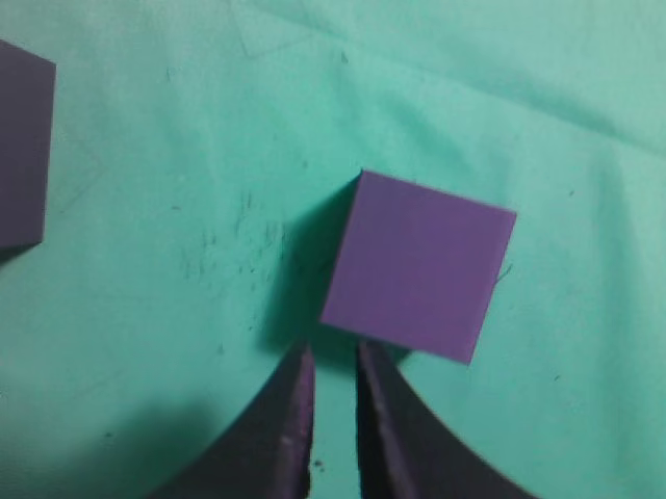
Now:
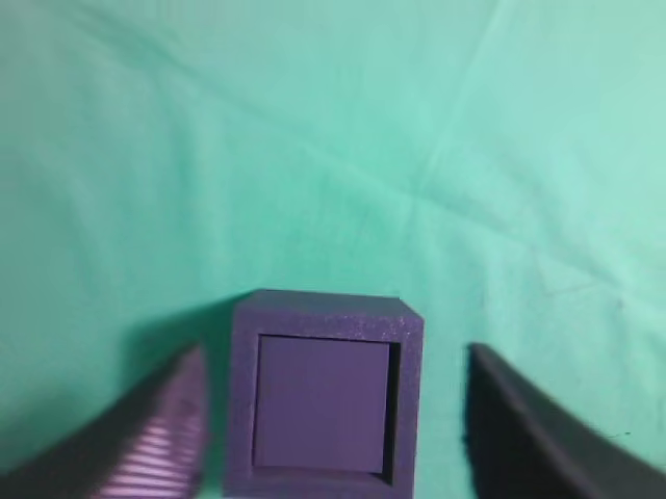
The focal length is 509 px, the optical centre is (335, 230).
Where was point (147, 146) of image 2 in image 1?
out of view
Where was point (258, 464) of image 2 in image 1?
out of view
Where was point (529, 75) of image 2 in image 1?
out of view
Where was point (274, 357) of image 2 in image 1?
out of view
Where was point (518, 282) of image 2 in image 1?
[211, 45]
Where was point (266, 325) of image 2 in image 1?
out of view
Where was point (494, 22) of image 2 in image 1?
out of view
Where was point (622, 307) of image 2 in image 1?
[347, 63]
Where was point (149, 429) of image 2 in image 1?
on the gripper
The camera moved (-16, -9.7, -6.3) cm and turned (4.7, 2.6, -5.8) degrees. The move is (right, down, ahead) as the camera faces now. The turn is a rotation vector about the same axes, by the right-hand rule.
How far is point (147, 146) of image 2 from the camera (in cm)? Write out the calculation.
In image 1: out of view, so can't triangulate
Depth by eye ≈ 29.5 cm
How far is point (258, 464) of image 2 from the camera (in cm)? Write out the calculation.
In image 1: out of view, so can't triangulate
Depth by eye ≈ 21.9 cm
